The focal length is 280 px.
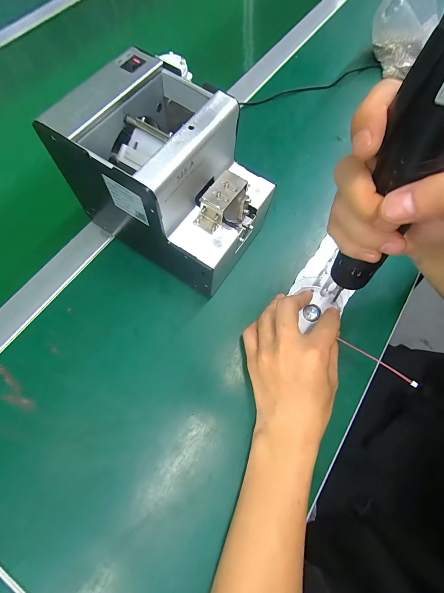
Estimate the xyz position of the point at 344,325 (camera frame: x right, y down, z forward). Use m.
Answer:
(0.149, 0.035, 0.342)

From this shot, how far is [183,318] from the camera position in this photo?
0.323 m

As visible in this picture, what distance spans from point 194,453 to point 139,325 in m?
0.145

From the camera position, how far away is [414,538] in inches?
9.85

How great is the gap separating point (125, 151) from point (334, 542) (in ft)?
1.569

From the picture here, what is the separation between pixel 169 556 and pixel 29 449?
6.45 inches

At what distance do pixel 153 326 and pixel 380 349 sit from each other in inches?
10.15

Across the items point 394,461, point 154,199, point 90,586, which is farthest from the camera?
point 394,461

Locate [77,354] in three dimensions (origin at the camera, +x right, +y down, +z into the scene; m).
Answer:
(-0.156, 0.062, 0.305)

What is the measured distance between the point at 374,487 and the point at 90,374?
0.339m

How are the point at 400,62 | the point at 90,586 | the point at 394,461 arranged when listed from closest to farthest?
the point at 90,586 < the point at 394,461 < the point at 400,62

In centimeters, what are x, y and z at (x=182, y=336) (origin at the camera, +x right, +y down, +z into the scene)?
(-4.4, 4.5, 31.7)

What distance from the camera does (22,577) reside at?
23.9 centimetres

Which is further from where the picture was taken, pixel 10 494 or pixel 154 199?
pixel 10 494

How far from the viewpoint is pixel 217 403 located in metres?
0.296

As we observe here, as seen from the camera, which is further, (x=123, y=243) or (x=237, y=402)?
(x=123, y=243)

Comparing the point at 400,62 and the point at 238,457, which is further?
the point at 400,62

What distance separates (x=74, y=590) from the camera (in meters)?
0.238

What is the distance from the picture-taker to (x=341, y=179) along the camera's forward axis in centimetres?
17.3

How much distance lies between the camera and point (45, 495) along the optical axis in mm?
259

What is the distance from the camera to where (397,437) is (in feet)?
1.095

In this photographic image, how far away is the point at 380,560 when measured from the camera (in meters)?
0.260

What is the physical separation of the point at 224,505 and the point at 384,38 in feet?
2.416
